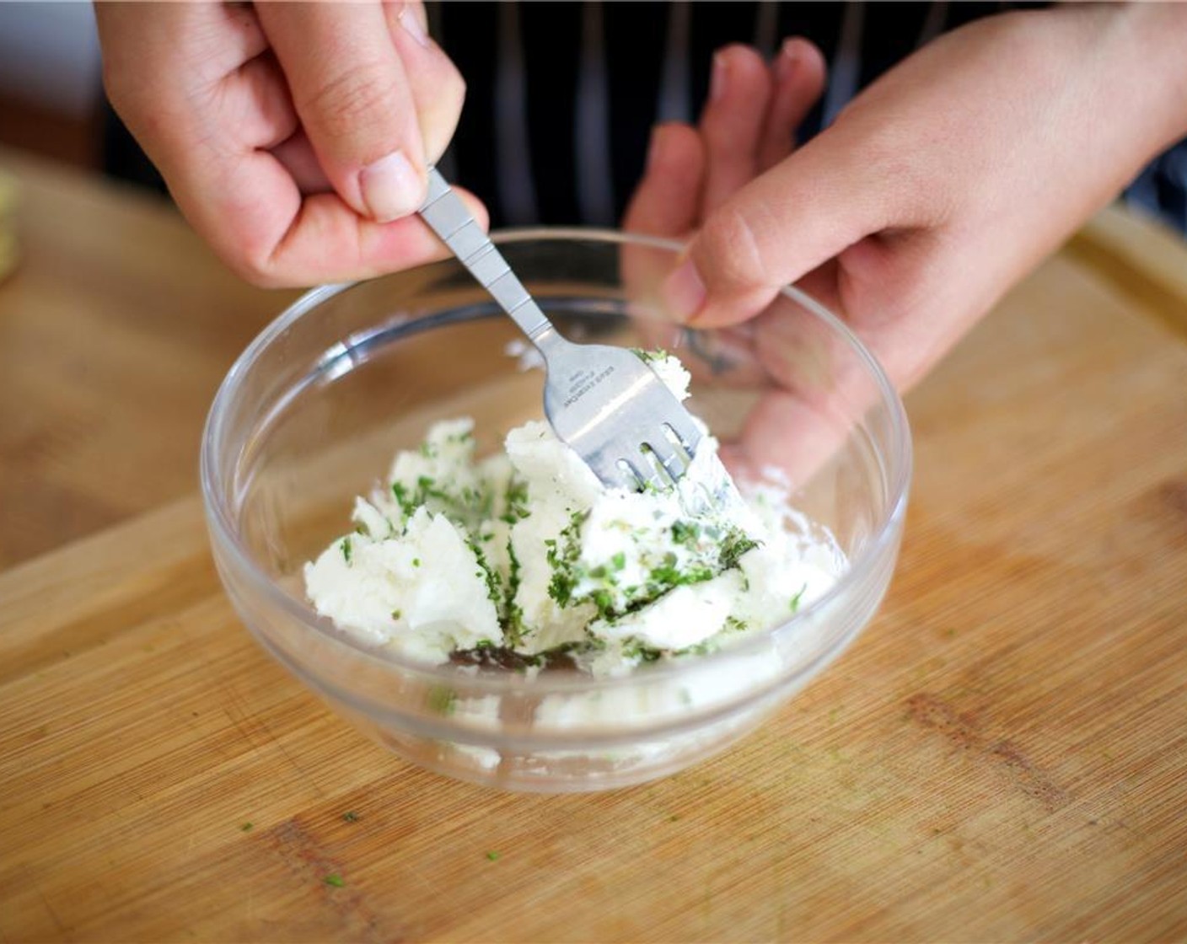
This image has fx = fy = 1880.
Check the length of the glass bowl rim.
(A) 31.2cm
(B) 21.1cm
(C) 46.2cm
(D) 14.3cm
(D)
How much length does the crumbled cheese at column 566, row 554 have?
(A) 11.0cm
(B) 6.6cm
(A)
